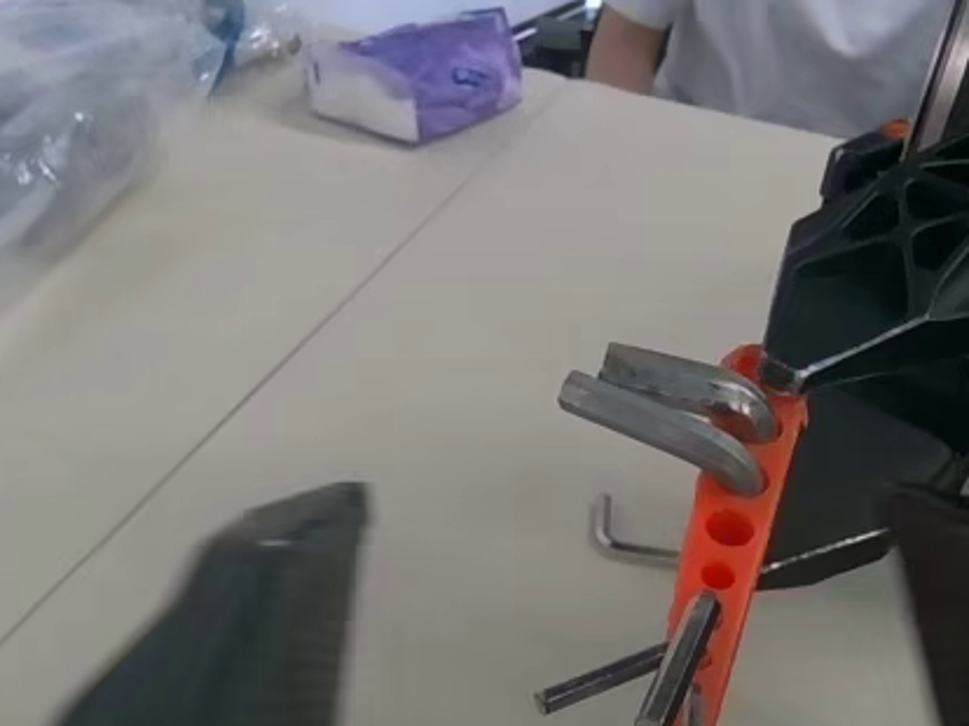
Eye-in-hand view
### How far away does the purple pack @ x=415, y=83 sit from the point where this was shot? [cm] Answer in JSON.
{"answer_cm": 53.6}

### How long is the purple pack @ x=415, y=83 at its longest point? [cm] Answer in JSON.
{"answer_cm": 13.4}

